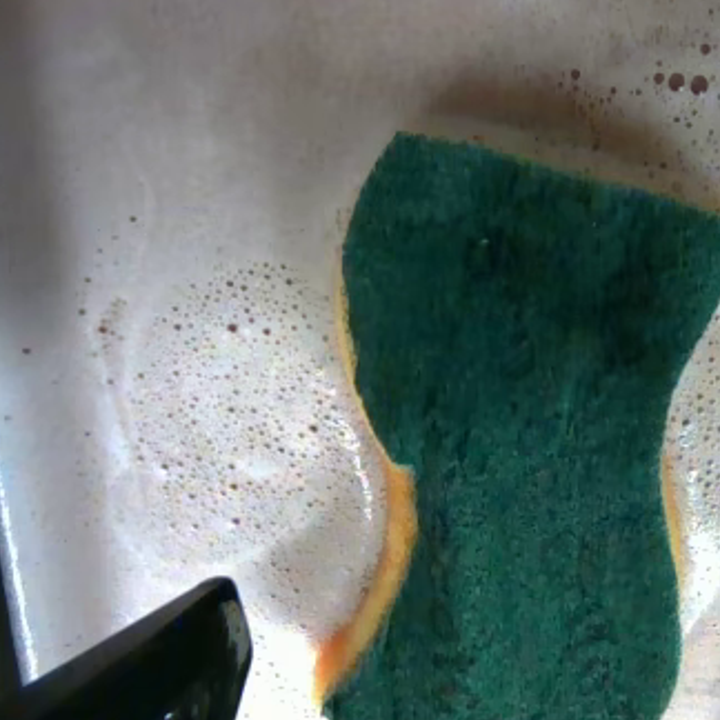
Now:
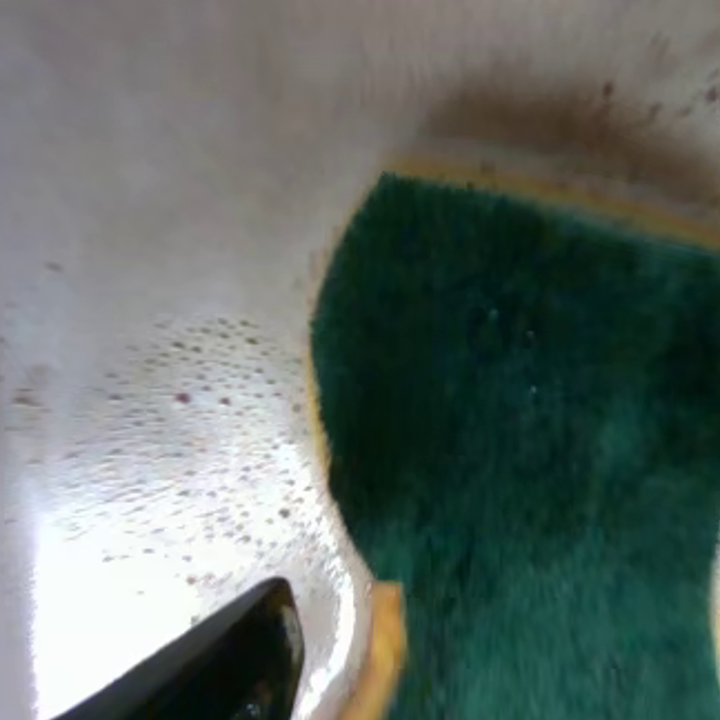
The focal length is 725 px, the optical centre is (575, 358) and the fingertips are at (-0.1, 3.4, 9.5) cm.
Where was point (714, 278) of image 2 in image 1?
[653, 211]
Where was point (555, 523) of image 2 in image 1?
[535, 417]
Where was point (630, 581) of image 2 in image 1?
[596, 468]
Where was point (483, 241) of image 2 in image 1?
[474, 183]
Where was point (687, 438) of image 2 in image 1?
[636, 342]
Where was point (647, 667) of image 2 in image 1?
[612, 543]
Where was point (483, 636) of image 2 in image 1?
[478, 502]
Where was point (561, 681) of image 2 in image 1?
[542, 553]
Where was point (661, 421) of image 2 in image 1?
[615, 329]
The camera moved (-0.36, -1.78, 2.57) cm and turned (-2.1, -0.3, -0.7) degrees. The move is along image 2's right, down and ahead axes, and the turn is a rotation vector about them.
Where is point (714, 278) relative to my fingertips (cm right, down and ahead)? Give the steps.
Same point in image 1: (653, 211)
Lens distortion: small
Corrected for the turn = (653, 211) rotated by (2.1, 0.3, 0.7) degrees = (659, 184)
Parallax in y = 184 - 278 = -94 px
Pixels from centre = 184 - 358 = -174 px
Depth = (focal length * move down - pixels from centre * move ahead) / parallax = (725 * (-1.78) - (-174) * 2.57) / (-94) = (-1290.5 - (-447.18)) / (-94) = -843.32 / (-94) = 9.0 cm
Right of the camera = (x - centre x) * depth / focal length = (714 - 575) * 9.0 / 725 = 1.7 cm
Down from the camera = (y - centre y) * depth / focal length = (278 - 358) * 9.0 / 725 = -1.0 cm
Offset = (right, down, depth) - fingertips = (1.7, -1.0, 9.0) - (-0.1, 3.4, 9.5) = (1.8, -4.4, -0.5) cm
Would the fingertips close on that exact spot? no
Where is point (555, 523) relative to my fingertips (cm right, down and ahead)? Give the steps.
Same point in image 1: (535, 417)
Lens distortion: small
Corrected for the turn = (535, 417) rotated by (2.1, 0.3, 0.7) degrees = (538, 390)
Parallax in y = 390 - 523 = -133 px
Pixels from centre = 390 - 358 = 32 px
Depth = (focal length * move down - pixels from centre * move ahead) / parallax = (725 * (-1.78) - 32 * 2.57) / (-133) = (-1290.5 - 82.24) / (-133) = -1372.74 / (-133) = 10.3 cm
Right of the camera = (x - centre x) * depth / focal length = (555 - 575) * 10.3 / 725 = -0.3 cm
Down from the camera = (y - centre y) * depth / focal length = (523 - 358) * 10.3 / 725 = 2.3 cm
Offset = (right, down, depth) - fingertips = (-0.3, 2.3, 10.3) - (-0.1, 3.4, 9.5) = (-0.2, -1.1, 0.8) cm
Would the fingertips close on that exact spot? maybe
